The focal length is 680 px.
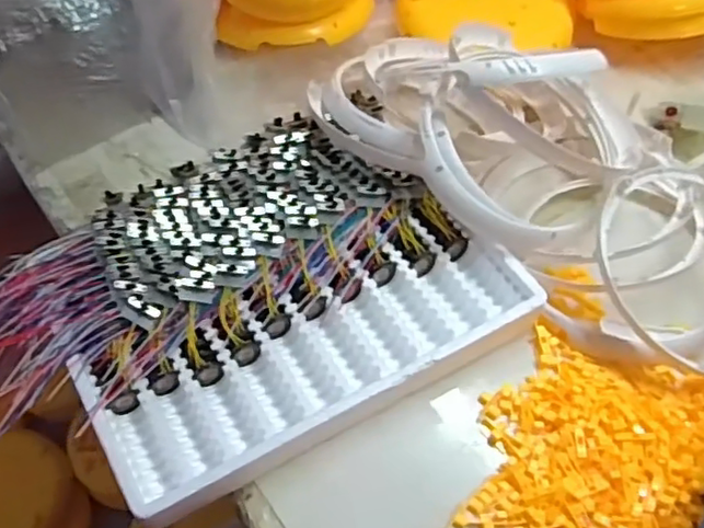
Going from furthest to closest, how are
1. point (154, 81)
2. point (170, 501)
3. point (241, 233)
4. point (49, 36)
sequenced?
point (49, 36) > point (154, 81) > point (241, 233) > point (170, 501)

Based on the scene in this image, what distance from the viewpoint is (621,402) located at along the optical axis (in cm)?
50.7

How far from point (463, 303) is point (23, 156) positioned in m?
0.455

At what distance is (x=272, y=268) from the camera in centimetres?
54.4

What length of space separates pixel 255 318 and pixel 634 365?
0.295 m

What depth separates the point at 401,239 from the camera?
571 millimetres

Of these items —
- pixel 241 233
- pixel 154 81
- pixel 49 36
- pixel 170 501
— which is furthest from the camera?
pixel 49 36

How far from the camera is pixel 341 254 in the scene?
55.9 centimetres

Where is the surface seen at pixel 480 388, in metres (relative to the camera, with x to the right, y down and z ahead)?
(0.097, 0.096, 0.524)

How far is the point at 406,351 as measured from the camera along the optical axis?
520 mm

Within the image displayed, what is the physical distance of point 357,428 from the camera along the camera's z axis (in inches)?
19.24

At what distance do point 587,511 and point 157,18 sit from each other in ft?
1.768

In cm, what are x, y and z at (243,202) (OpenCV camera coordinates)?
(-9.2, -5.0, 56.4)

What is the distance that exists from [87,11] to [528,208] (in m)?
0.555

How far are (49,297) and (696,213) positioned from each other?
52.8 centimetres

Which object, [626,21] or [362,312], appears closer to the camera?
[362,312]

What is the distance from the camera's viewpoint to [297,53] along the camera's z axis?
71.0 centimetres

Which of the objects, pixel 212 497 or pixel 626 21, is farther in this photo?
pixel 626 21

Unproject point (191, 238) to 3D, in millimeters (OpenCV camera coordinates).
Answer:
(-131, -20, 541)

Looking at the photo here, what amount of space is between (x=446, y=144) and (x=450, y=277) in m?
0.105

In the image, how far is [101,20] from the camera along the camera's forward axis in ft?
2.609

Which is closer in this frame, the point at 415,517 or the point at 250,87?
the point at 415,517

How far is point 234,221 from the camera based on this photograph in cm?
55.1
